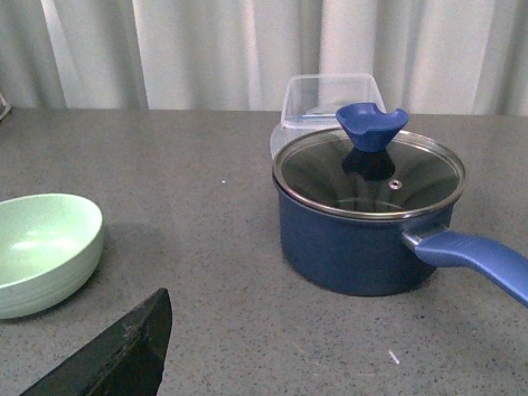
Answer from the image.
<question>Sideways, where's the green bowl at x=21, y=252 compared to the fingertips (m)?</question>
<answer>0.274 to the left</answer>
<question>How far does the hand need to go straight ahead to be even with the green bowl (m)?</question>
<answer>0.251</answer>
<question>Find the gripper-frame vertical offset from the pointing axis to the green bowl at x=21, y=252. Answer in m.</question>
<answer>0.174 down</answer>
